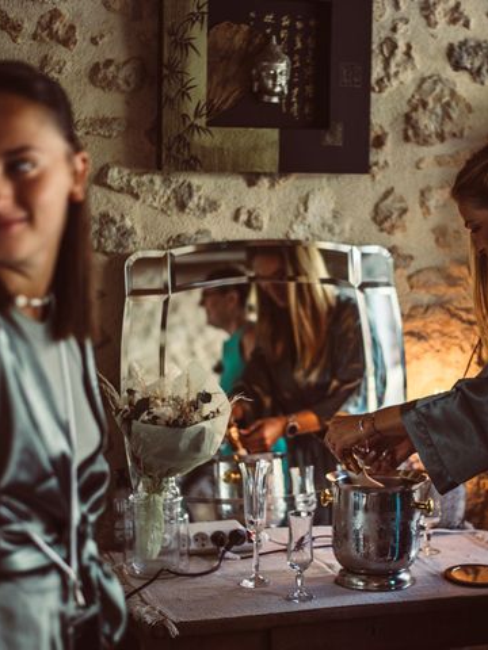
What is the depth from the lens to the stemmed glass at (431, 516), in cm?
259.8
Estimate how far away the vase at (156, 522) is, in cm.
246.7
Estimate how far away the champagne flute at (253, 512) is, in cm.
238.9
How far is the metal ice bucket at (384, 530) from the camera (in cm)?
232.8
